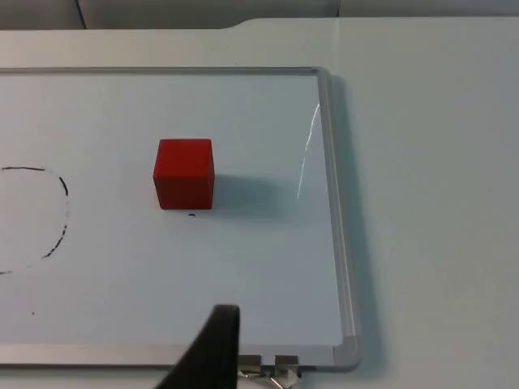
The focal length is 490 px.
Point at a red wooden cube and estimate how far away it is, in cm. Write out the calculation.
Pixel: (184, 174)
Edges: (183, 138), (183, 209)
Span in pixels = 209 - 138 = 71 px
Physical span ≈ 6.7 cm
Depth = focal length * physical span / span in pixels = 490 * 6.7 / 71 = 46.2 cm
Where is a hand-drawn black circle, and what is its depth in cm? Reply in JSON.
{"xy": [57, 211], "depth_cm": 48.0}
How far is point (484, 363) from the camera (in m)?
0.38
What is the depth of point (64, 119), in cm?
57.1
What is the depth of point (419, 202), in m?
0.48
